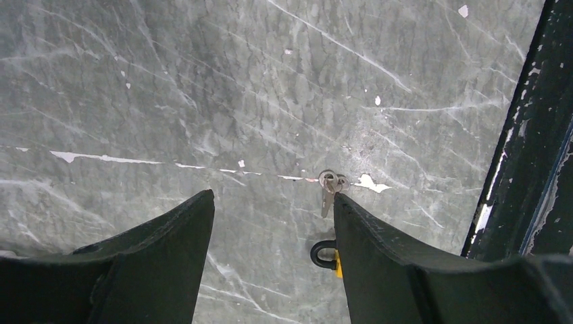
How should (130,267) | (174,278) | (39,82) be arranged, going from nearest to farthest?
1. (130,267)
2. (174,278)
3. (39,82)

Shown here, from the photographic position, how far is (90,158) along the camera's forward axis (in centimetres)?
27.3

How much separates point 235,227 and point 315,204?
0.085 m

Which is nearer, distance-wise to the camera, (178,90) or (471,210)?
(178,90)

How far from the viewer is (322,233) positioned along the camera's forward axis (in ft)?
1.018

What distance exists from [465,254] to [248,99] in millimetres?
296

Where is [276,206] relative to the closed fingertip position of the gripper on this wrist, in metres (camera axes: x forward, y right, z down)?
(0.149, -0.003, 0.026)

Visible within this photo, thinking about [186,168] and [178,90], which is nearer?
[178,90]

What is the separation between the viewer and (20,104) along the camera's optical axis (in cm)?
25.6

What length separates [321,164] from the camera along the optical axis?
289 millimetres

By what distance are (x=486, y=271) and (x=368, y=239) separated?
4.7 cm

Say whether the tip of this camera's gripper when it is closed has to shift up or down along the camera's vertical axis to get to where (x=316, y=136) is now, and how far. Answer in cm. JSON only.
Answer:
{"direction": "up", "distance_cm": 4.4}

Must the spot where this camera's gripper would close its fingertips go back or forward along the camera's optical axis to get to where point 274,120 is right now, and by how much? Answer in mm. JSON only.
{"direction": "forward", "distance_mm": 125}

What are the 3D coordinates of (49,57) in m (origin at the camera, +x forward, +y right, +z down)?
(0.248, -0.203, -0.091)

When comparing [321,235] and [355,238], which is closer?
[355,238]

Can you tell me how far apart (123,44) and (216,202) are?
165 mm

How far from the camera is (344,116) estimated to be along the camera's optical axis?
0.911 ft

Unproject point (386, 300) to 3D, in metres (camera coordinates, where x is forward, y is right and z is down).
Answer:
(0.073, 0.025, 0.034)

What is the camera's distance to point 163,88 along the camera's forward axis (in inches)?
10.25

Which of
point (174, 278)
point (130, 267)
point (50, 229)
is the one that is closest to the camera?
point (130, 267)

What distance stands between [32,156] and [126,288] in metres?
0.286

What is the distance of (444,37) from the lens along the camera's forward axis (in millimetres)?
263

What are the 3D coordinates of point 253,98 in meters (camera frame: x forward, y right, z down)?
(0.268, -0.029, -0.060)

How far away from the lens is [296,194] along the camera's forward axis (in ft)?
0.971

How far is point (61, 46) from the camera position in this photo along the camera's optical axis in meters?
0.246

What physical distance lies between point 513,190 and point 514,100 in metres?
0.095

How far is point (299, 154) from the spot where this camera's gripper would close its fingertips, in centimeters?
13.9
